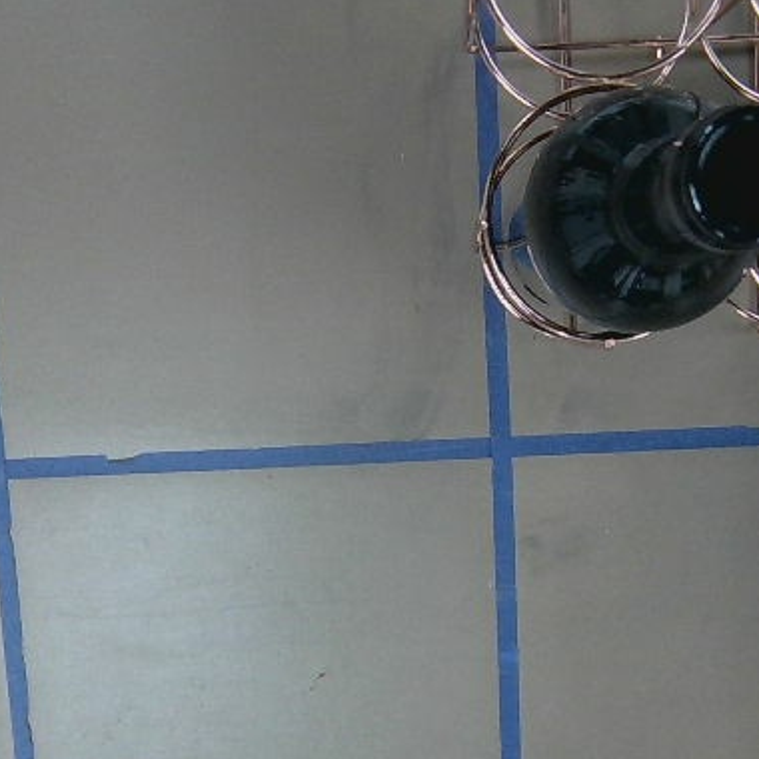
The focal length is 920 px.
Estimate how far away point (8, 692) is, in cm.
46.1
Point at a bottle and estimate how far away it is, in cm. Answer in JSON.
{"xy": [658, 192], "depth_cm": 20.6}
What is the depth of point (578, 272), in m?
0.27
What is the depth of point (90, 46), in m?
0.42
